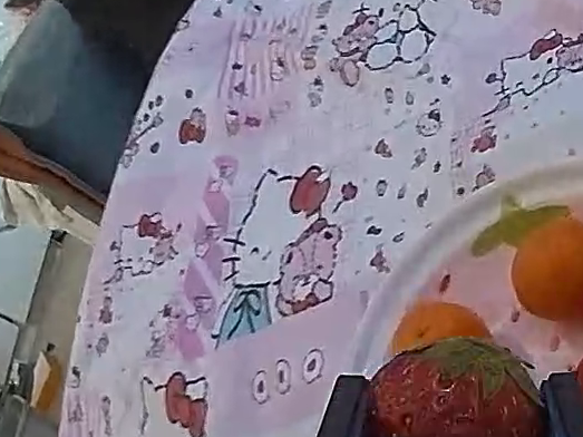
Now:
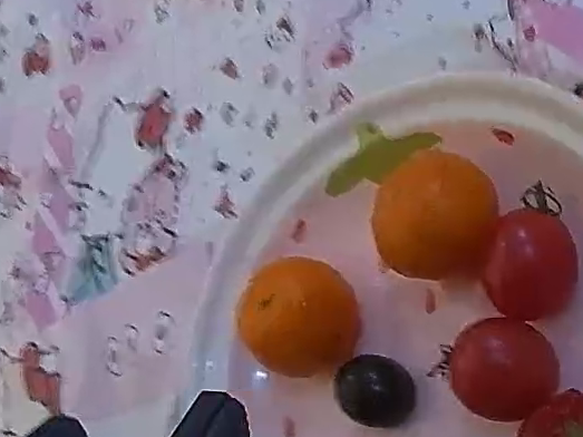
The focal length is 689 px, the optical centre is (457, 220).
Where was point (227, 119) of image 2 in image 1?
[381, 192]
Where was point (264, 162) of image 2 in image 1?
[415, 227]
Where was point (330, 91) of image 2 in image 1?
[476, 172]
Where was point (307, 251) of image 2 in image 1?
[451, 298]
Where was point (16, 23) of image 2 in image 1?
[172, 96]
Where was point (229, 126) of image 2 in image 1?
[382, 197]
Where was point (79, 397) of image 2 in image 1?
[223, 420]
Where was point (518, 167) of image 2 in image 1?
out of view
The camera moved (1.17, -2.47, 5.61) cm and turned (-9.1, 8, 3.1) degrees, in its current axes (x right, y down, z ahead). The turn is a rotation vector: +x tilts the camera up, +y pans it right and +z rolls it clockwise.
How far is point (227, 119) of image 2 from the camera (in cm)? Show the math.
Same point in image 1: (381, 192)
Lens distortion: too large to triangulate
Depth ≈ 31.7 cm
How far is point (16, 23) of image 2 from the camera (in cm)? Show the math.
Same point in image 1: (172, 96)
Lens distortion: too large to triangulate
Depth ≈ 42.5 cm
